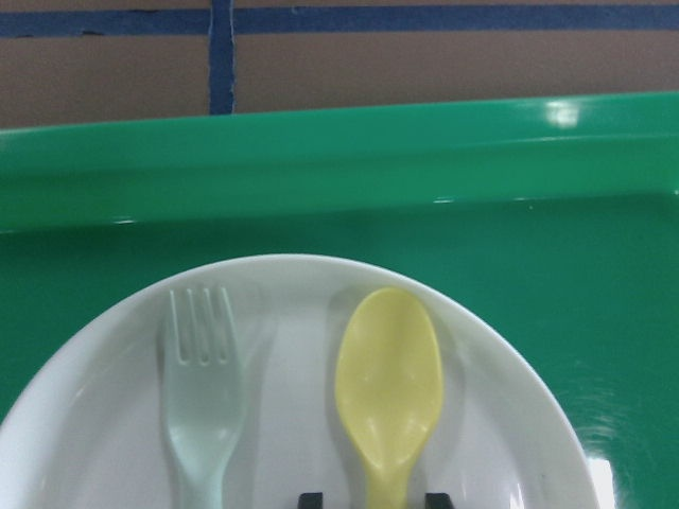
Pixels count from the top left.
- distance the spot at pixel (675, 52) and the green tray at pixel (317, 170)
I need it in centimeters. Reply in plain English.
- My estimate is 14.6 cm.
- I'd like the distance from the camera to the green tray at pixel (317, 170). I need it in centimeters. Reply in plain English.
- Around 15.3 cm.
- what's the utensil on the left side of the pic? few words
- a pale grey-green fork
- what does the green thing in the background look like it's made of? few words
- shiny plastic
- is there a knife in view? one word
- No
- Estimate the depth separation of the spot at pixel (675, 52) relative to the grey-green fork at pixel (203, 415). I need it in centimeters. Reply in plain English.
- The spot at pixel (675, 52) is 2.7 cm farther back.
